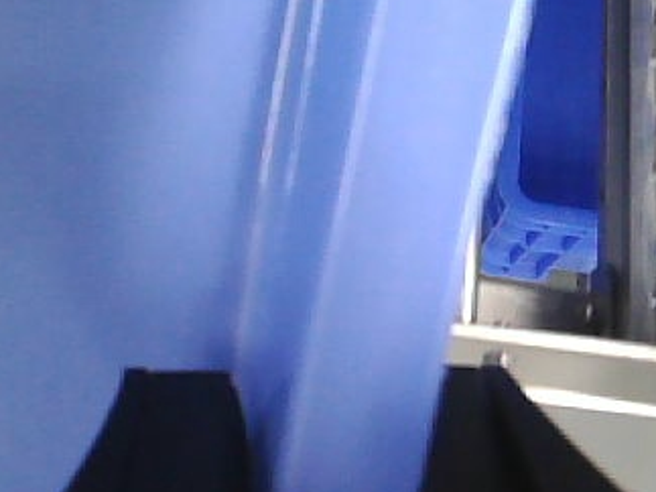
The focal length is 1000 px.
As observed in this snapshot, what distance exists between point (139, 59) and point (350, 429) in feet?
0.291

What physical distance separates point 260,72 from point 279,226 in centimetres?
3.0

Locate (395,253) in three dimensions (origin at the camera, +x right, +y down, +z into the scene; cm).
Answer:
(0.6, 0.1, 9.6)

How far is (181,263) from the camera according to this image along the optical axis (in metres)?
0.163

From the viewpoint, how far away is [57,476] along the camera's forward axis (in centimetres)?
17.1

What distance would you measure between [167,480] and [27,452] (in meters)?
0.085

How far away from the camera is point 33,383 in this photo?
6.52 inches

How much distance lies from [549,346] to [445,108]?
0.595ft

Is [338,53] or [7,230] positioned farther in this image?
[7,230]

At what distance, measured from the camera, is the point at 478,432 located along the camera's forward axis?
0.330ft

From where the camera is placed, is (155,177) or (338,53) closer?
(338,53)

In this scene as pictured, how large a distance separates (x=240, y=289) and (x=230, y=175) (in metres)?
0.019

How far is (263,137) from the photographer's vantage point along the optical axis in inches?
6.40

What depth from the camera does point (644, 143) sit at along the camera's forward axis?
0.280 meters

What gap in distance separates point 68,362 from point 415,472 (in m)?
0.086

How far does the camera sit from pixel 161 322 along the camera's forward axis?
164 millimetres

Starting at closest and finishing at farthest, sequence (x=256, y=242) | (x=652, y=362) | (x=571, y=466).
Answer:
(x=571, y=466) < (x=256, y=242) < (x=652, y=362)

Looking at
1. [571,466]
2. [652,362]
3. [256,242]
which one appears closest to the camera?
[571,466]

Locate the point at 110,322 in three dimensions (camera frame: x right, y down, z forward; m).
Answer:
(-0.035, 0.012, 0.164)

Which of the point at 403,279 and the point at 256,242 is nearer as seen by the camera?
the point at 403,279

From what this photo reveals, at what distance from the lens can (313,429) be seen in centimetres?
9.7

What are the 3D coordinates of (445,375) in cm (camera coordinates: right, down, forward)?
(1.2, 1.3, 10.6)

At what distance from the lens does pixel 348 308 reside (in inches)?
3.79
